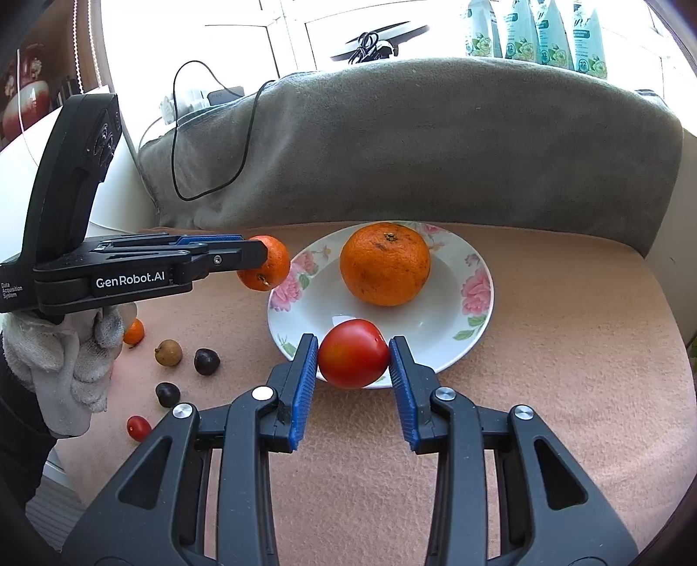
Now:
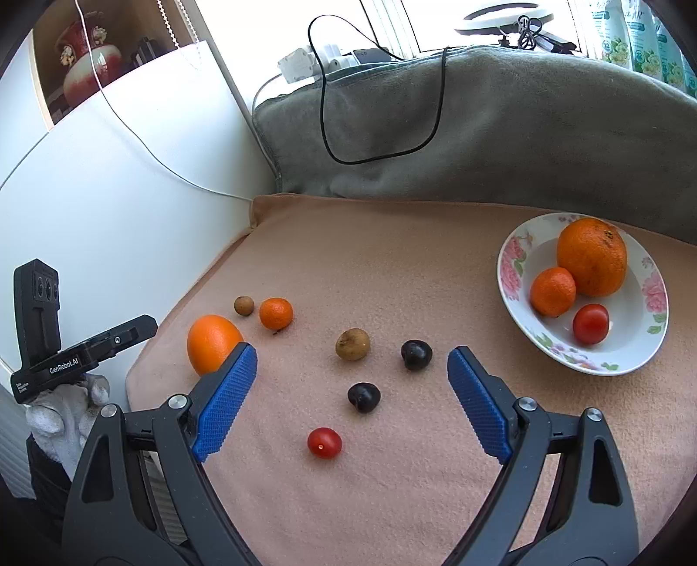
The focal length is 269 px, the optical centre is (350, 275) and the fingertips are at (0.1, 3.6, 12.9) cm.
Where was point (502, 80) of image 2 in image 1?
[297, 103]
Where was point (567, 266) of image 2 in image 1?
[343, 275]
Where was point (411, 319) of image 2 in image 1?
[215, 332]
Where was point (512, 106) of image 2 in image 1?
[305, 127]
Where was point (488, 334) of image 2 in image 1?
[268, 345]
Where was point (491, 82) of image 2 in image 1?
[290, 107]
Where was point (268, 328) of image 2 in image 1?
[126, 343]
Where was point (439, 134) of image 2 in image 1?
[255, 165]
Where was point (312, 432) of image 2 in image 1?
[129, 419]
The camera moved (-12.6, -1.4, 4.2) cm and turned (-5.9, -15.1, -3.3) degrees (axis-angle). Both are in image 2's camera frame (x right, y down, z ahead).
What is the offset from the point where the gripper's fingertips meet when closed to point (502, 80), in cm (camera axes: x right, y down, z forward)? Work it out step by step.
In image 1: (297, 103)
Lens distortion: too large to triangulate
Depth by eye ≈ 17.0 cm
Right of the camera ≈ 14.2 cm
Down from the camera ≈ -18.1 cm
From the fingertips = (right, down, depth) - fingertips = (14.2, -18.1, 17.0) - (0.1, 3.6, 12.9) = (14.1, -21.7, 4.1) cm
Between the fingers? no
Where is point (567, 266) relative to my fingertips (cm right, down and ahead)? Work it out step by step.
In image 1: (343, 275)
Lens distortion: too large to triangulate
Depth by eye ≈ 16.9 cm
Right of the camera ≈ 18.0 cm
Down from the camera ≈ -0.7 cm
From the fingertips = (right, down, depth) - fingertips = (18.0, -0.7, 16.9) - (0.1, 3.6, 12.9) = (17.9, -4.3, 4.0) cm
Between the fingers? no
